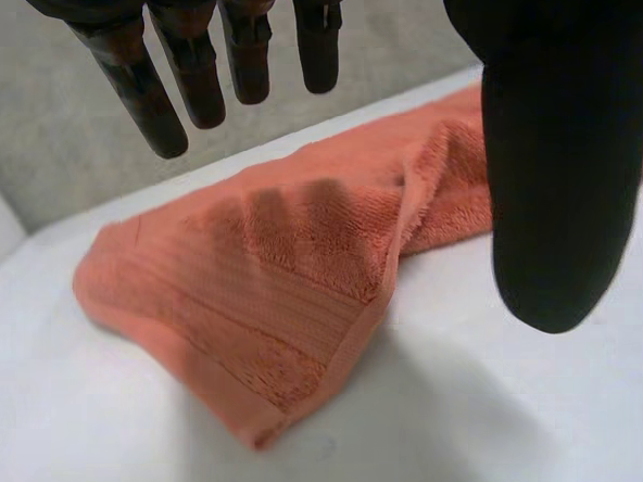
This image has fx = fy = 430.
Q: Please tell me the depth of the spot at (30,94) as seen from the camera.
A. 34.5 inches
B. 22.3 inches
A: B. 22.3 inches
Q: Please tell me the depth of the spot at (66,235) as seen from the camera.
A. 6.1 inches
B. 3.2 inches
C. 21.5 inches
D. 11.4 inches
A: C. 21.5 inches
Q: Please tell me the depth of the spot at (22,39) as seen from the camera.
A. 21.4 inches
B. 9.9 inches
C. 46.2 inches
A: A. 21.4 inches
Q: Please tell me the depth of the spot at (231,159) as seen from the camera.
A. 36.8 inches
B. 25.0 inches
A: B. 25.0 inches
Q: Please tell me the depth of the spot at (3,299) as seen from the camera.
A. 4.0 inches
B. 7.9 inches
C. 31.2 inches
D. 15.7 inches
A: D. 15.7 inches
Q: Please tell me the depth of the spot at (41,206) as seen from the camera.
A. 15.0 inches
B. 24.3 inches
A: B. 24.3 inches
